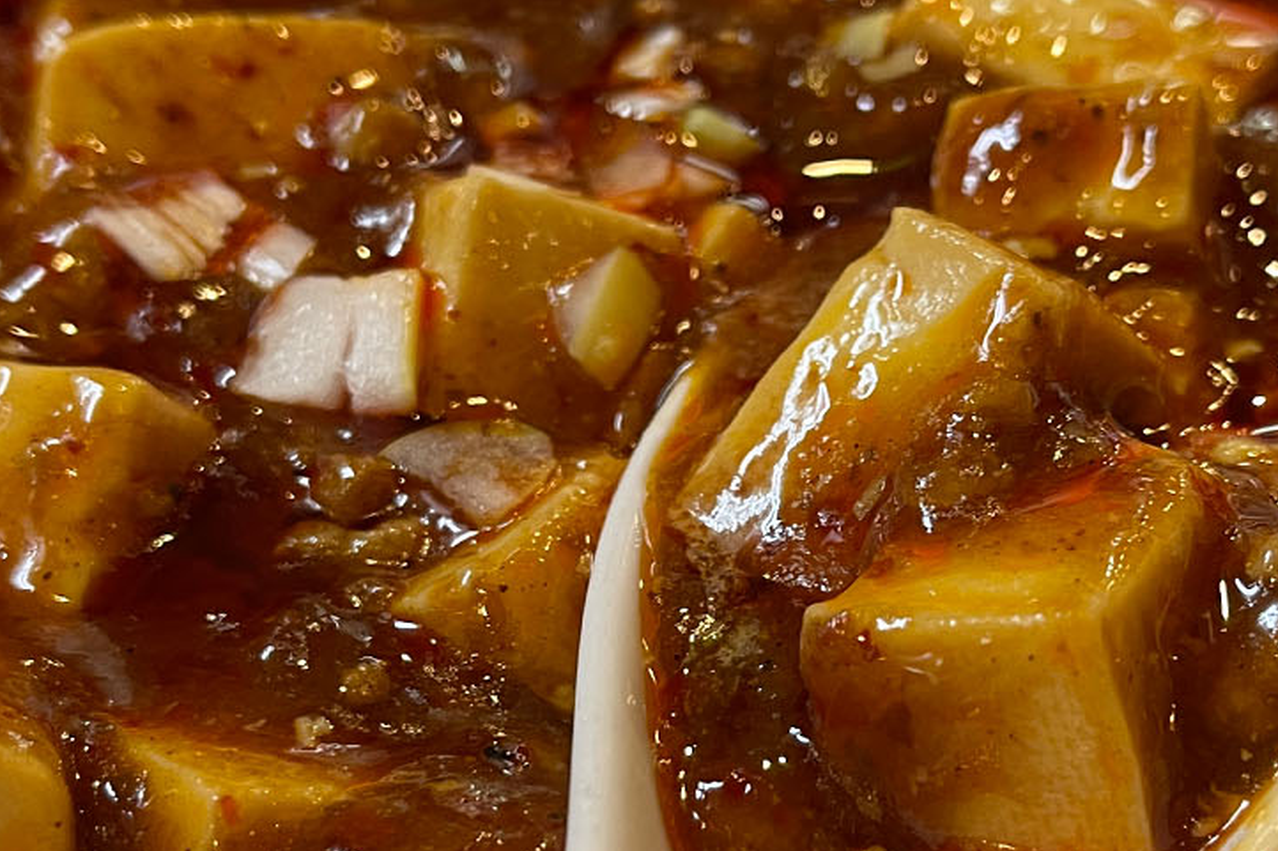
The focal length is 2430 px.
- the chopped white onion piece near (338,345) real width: 0.8 centimeters.
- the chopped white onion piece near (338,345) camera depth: 13.6 centimeters.
